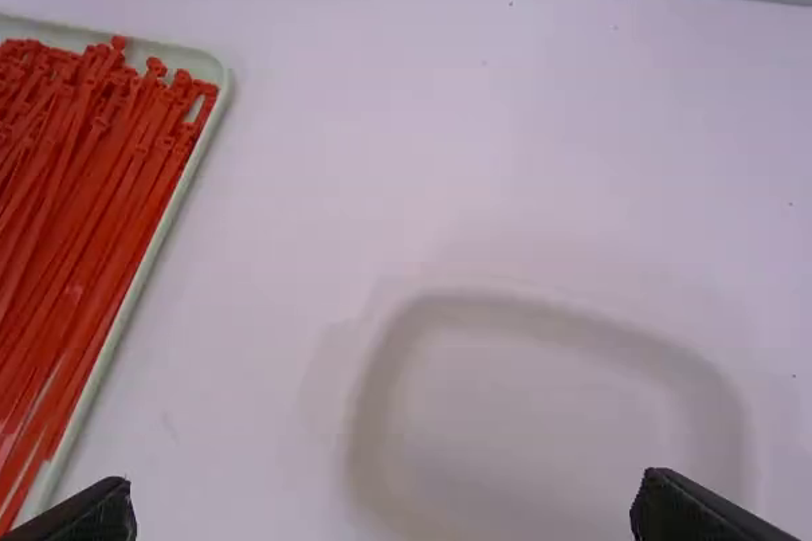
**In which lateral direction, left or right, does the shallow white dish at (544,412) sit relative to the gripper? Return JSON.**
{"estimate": "right"}

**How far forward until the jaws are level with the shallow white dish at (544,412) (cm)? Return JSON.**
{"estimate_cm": 16.4}

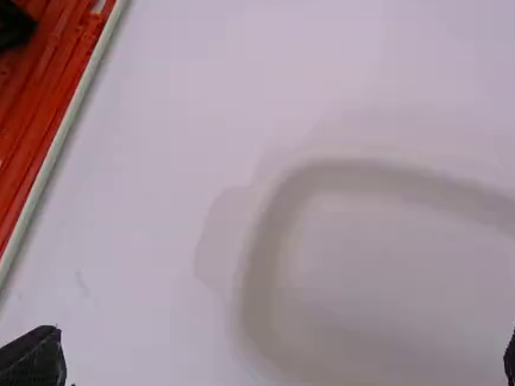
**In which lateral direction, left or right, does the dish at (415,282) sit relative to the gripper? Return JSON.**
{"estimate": "right"}

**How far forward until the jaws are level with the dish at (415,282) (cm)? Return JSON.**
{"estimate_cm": 16.0}

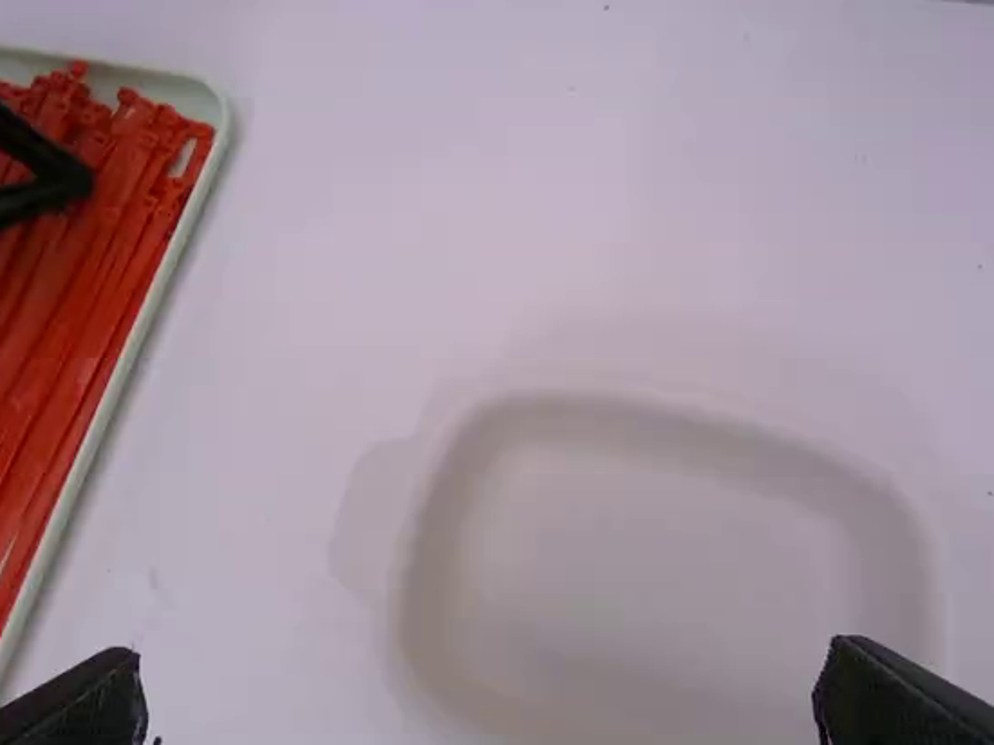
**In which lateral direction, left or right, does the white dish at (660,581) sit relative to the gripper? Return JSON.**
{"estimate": "right"}

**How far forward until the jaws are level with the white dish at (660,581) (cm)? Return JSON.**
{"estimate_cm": 16.0}

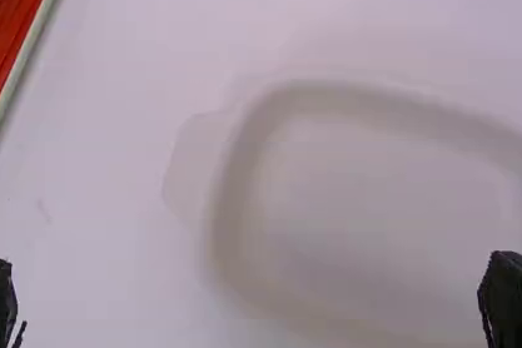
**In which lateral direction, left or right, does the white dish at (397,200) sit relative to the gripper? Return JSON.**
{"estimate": "right"}

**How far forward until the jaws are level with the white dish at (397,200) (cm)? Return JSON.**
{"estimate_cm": 16.3}

